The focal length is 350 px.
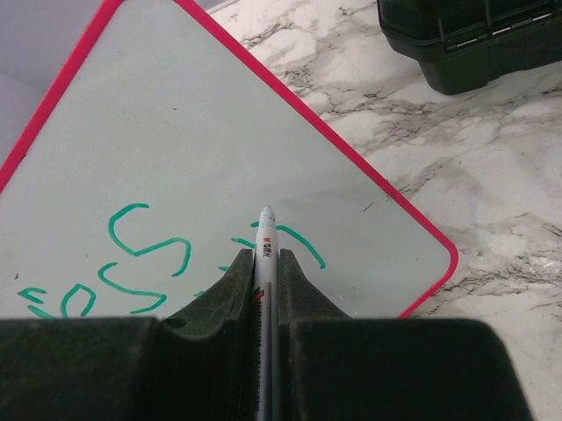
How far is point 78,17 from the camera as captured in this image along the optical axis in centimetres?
54.2

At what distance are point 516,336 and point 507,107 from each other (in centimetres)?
18.4

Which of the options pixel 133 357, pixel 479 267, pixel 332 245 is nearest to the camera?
pixel 133 357

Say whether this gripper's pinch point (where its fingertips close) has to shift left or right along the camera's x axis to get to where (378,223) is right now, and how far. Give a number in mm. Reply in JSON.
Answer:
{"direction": "right", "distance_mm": 69}

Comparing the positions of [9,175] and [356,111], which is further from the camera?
[356,111]

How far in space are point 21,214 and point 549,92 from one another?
14.90 inches

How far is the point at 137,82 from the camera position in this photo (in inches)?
6.60

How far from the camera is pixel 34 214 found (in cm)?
18.8

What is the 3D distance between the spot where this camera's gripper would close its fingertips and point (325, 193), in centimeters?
7.8

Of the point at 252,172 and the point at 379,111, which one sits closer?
the point at 252,172

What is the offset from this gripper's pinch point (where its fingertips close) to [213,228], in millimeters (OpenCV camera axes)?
(-36, -10, 61)

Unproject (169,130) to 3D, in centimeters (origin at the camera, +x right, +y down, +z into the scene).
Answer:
(-5.9, -4.3, 18.0)

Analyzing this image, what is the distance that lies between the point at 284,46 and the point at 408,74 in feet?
0.544

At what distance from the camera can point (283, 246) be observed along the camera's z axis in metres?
0.225

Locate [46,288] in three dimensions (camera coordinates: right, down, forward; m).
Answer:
(-0.145, 0.047, 0.210)

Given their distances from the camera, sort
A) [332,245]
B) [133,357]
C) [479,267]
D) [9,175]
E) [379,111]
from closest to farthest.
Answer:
[133,357] < [9,175] < [332,245] < [479,267] < [379,111]

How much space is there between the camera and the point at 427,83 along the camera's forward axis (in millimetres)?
323

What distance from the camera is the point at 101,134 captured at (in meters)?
0.175

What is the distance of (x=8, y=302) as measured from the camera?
0.691 ft

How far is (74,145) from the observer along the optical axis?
0.175 m

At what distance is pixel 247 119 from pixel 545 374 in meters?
0.269

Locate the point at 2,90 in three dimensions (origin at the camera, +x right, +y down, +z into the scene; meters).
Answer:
(-0.577, -0.250, 0.699)

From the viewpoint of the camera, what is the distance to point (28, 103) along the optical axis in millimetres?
737

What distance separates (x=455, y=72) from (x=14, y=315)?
356 mm

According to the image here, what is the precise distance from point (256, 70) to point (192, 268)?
126 millimetres

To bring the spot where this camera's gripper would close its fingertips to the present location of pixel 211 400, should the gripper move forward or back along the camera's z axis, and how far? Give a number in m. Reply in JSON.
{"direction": "back", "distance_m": 0.102}

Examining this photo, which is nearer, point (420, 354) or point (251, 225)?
point (420, 354)
